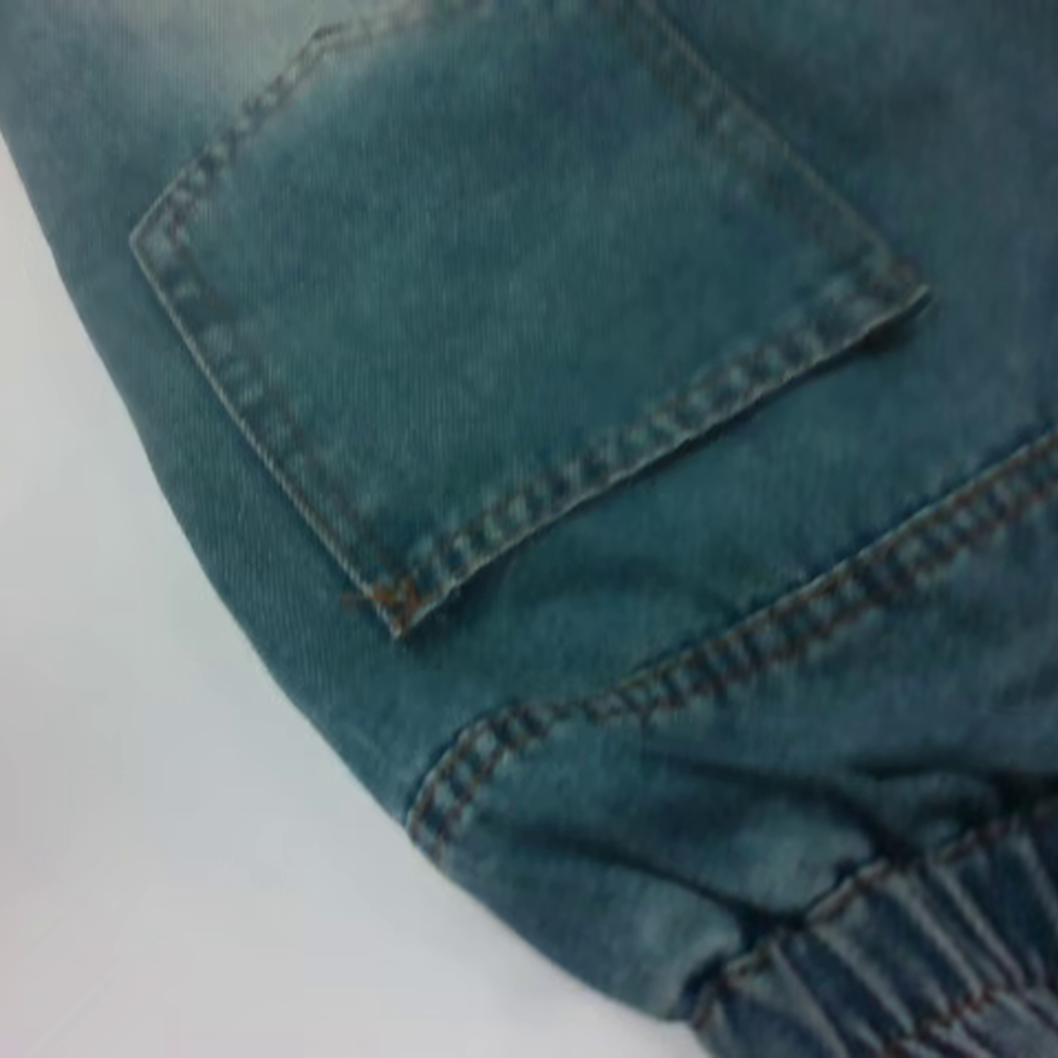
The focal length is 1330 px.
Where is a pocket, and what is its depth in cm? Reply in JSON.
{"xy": [497, 254], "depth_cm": 28.4}
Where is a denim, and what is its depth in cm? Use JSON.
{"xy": [633, 386], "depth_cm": 26.6}
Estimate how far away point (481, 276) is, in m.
0.282
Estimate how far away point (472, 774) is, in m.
0.248
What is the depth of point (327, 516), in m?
0.273
